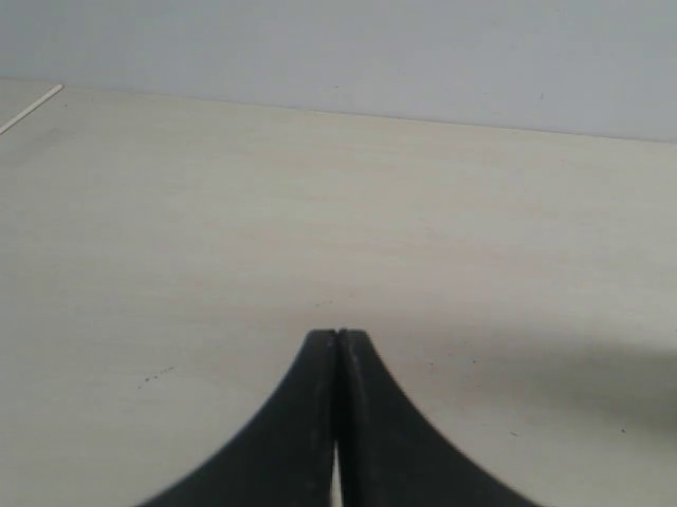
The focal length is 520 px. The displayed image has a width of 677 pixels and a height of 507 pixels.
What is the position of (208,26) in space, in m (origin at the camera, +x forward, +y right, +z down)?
(0.610, -0.148, -0.237)

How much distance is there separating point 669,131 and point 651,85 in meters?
0.07

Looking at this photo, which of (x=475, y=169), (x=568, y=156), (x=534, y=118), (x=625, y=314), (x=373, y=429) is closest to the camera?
(x=373, y=429)

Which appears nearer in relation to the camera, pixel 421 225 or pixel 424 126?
pixel 421 225

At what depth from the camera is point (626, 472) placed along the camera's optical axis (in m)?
0.29

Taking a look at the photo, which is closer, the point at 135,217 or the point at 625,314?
the point at 625,314

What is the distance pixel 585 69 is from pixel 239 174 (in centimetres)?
42.0

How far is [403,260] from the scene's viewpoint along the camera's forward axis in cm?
42.5

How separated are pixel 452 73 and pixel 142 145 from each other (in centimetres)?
36.4

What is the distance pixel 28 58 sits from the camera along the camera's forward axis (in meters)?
0.65

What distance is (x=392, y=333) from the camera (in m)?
0.36

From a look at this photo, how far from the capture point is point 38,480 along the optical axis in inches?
10.29

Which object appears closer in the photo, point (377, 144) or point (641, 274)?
point (641, 274)

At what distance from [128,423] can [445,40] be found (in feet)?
1.68

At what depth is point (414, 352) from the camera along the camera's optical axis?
1.137ft

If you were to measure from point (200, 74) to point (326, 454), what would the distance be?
638 mm

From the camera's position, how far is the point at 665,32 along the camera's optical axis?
0.58 m

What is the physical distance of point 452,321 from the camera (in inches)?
14.66

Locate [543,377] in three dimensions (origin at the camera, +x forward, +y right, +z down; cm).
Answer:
(33.7, 13.3, 9.5)

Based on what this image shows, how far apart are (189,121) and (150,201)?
0.562ft

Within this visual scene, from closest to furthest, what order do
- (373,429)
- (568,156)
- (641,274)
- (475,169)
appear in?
(373,429) < (641,274) < (475,169) < (568,156)

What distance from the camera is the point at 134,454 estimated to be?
0.905 feet

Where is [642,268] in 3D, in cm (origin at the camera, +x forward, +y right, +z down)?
(44.2, 25.7, 3.3)
